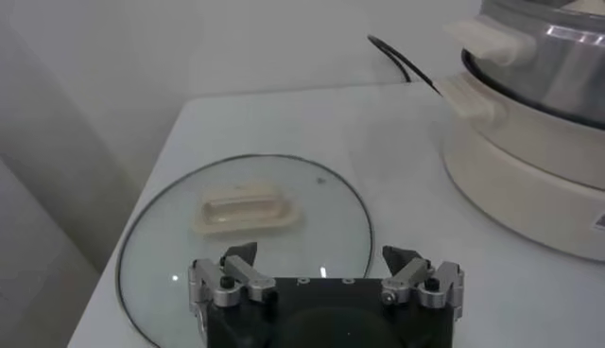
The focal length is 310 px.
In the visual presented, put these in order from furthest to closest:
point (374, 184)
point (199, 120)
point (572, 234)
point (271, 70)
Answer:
point (271, 70) → point (199, 120) → point (374, 184) → point (572, 234)

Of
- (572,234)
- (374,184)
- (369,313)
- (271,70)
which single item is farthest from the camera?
(271,70)

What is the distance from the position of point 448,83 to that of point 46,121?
71.5 cm

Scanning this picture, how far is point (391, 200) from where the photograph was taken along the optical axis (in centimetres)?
39.2

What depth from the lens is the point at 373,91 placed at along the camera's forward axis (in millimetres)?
608

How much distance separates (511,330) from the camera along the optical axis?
0.271 meters

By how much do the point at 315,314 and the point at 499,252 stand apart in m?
0.286

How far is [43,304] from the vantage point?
55.7 centimetres

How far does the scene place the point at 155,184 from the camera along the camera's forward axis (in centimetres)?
42.4

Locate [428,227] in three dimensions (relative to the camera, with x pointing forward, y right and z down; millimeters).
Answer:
(359, 144, 60)

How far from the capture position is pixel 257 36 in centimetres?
55.2

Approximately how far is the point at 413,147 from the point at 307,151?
16.0 centimetres

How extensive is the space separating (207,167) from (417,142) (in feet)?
1.039

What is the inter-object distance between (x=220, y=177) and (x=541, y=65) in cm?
36.5

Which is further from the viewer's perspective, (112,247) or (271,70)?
(112,247)

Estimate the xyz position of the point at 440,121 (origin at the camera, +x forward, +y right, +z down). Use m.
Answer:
(0.521, 0.230, -0.090)

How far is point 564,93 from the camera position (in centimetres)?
25.5

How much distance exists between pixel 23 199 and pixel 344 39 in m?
0.637

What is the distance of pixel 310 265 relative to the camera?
0.323 m

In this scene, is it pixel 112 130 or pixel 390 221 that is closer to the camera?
pixel 390 221

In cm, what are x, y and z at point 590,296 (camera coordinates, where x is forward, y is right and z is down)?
(29.0, 26.9, 11.4)

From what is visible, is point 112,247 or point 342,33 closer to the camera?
point 342,33

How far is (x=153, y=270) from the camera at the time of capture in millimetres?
318
